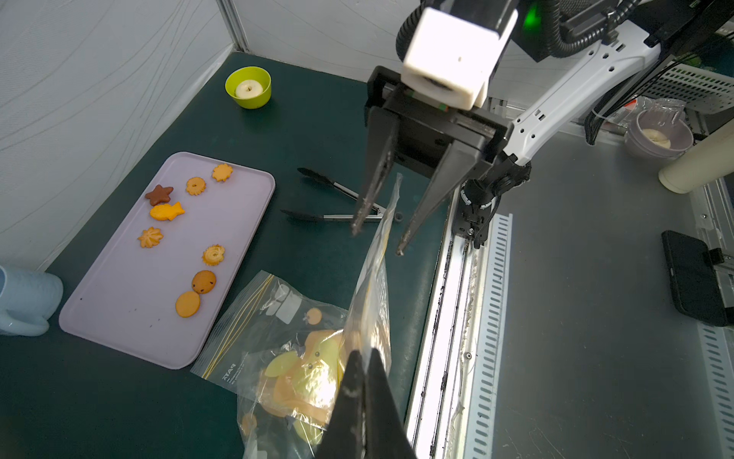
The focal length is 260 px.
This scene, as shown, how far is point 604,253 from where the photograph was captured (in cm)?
51.6

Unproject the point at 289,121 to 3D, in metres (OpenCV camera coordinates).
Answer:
(-0.188, -0.238, 0.658)

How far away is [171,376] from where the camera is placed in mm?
425

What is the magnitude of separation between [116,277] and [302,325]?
0.371 metres

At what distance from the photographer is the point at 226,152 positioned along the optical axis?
0.617 metres

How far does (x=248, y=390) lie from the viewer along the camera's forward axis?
0.412m

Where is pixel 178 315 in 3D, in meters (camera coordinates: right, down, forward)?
(-0.331, 0.159, 0.463)

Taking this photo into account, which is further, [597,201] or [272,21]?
[272,21]

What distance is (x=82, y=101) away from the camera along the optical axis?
49.3cm

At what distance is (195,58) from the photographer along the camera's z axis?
69.4cm

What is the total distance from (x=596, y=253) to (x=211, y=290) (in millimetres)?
753

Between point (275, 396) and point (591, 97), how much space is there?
62.2 centimetres

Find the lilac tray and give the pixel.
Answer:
(119, 286)

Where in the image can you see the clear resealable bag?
[375,278]

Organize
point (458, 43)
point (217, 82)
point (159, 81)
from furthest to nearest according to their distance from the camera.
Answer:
1. point (217, 82)
2. point (159, 81)
3. point (458, 43)

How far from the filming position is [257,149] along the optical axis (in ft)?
2.036

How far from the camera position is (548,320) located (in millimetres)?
464

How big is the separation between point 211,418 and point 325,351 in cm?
19.6

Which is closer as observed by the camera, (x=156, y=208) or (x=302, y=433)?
(x=302, y=433)
